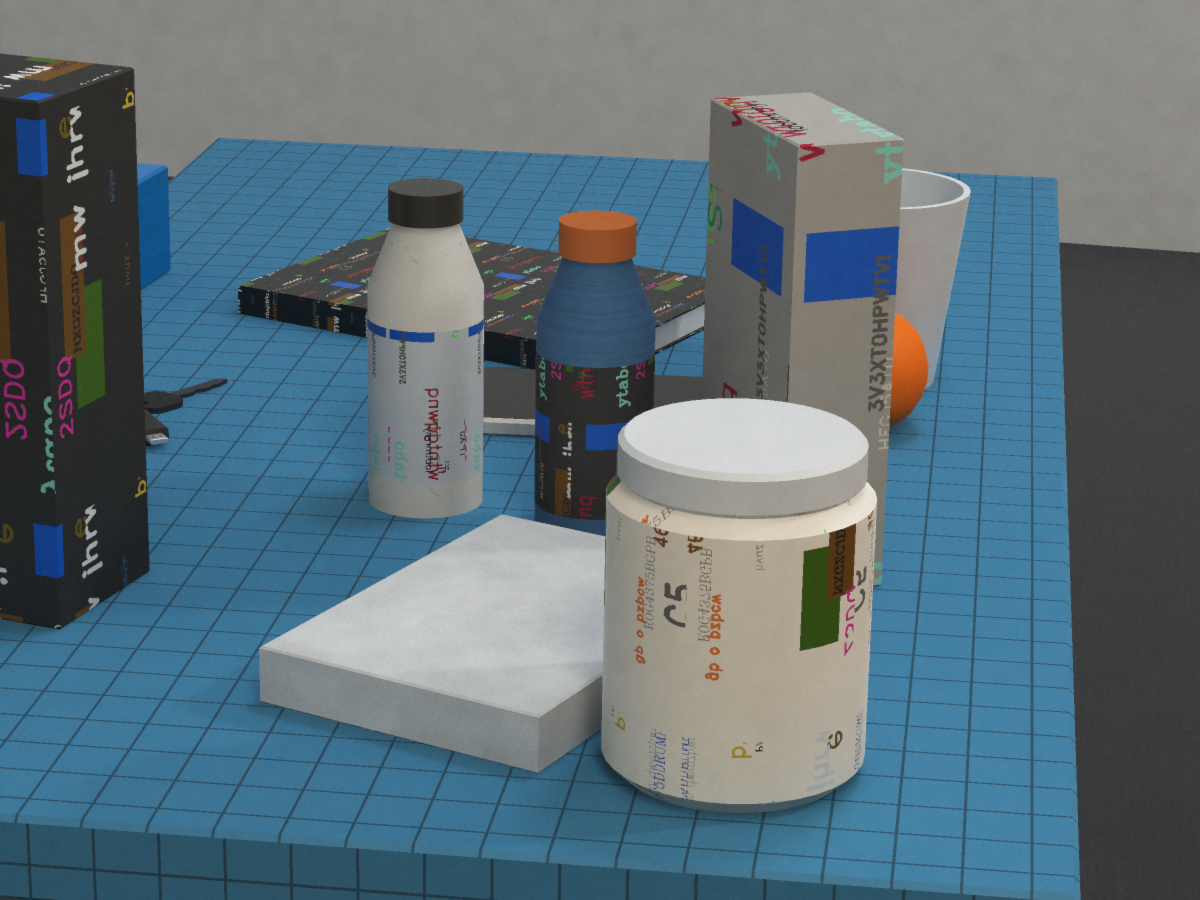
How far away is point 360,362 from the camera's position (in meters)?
1.448

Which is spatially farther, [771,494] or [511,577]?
[511,577]

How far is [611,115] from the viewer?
168.87 inches

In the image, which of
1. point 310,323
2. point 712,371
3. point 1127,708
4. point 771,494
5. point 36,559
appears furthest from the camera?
point 1127,708

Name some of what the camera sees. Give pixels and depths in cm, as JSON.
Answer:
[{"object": "bottle", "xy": [589, 367], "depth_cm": 118.6}, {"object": "key", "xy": [175, 398], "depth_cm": 138.2}]

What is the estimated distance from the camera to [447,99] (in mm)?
4336

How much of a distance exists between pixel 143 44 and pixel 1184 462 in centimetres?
177.9

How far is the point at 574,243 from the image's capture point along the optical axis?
1.181 m

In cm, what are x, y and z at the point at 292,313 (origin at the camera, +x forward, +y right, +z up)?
(150.4, -14.9, 6.6)

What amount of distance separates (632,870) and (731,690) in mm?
64

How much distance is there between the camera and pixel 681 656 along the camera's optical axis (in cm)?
97.3

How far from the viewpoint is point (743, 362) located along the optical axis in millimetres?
1182

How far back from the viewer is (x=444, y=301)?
1.220 meters

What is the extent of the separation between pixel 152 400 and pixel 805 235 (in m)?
0.376

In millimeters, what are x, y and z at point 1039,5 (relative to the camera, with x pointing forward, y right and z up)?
(4109, 583, 590)

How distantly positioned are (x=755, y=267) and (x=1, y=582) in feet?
0.992

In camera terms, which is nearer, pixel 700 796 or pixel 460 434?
pixel 700 796

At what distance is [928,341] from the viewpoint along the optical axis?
55.59 inches
